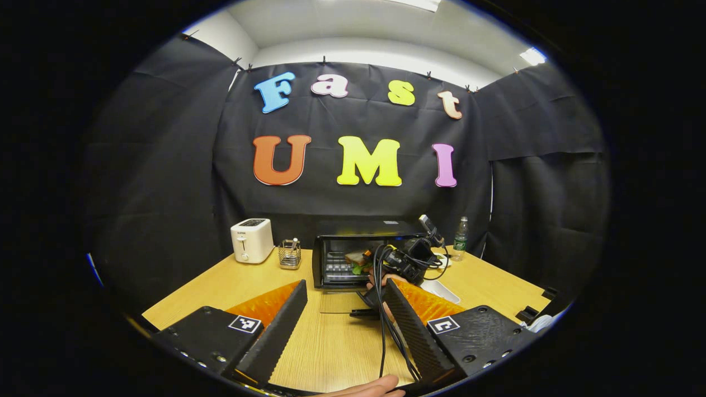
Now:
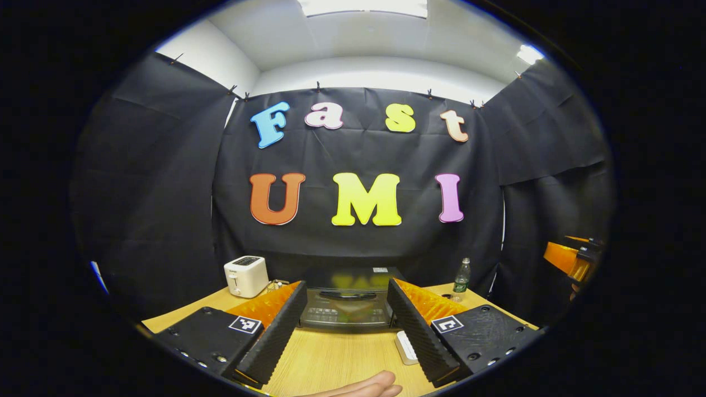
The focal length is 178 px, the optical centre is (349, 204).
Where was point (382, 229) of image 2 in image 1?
[384, 189]
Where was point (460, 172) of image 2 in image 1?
[454, 144]
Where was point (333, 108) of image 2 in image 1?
[339, 80]
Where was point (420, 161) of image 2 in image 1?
[418, 131]
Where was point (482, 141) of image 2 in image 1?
[474, 121]
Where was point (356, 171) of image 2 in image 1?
[360, 135]
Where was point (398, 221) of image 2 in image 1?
[398, 182]
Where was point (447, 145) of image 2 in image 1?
[443, 120]
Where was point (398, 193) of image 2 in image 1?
[398, 157]
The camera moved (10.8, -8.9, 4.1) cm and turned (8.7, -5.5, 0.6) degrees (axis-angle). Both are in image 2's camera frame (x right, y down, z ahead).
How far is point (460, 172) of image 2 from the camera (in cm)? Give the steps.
Match in image 1: (454, 144)
Lens distortion: too large to triangulate
Depth: about 90.9 cm
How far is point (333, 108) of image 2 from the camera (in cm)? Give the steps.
Match in image 1: (339, 80)
Lens distortion: too large to triangulate
Depth: about 93.1 cm
